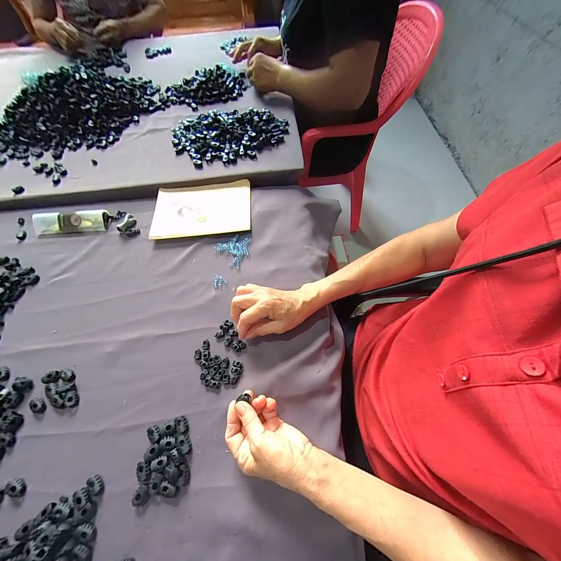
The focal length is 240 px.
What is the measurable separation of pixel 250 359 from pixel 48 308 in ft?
1.29

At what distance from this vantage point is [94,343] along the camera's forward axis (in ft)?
1.31

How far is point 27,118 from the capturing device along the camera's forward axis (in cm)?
65.4

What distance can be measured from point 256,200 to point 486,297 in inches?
16.86

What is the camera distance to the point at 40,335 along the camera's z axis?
41.5 centimetres

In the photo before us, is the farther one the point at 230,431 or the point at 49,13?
the point at 49,13

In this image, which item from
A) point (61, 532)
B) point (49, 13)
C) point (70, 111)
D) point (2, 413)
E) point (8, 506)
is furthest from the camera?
point (49, 13)

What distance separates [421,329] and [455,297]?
0.06 m

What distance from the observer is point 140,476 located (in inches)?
12.11

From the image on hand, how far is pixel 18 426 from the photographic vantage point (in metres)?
0.35

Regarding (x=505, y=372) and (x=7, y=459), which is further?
(x=7, y=459)

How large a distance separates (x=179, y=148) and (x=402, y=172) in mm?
1339

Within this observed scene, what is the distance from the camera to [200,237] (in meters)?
0.48

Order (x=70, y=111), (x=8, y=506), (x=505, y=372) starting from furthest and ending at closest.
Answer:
(x=70, y=111) → (x=8, y=506) → (x=505, y=372)

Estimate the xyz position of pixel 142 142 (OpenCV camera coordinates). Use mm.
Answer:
(-370, -370, 633)

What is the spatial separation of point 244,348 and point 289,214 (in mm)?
289

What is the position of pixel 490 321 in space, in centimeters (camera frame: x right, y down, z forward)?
(17.3, 3.4, 19.5)

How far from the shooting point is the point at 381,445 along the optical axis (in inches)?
12.76

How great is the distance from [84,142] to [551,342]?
3.150ft

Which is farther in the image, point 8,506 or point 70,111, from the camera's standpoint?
point 70,111

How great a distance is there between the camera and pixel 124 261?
480 millimetres

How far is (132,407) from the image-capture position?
0.35 m

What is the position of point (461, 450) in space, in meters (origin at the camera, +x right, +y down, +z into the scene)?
(0.158, 0.149, 0.207)
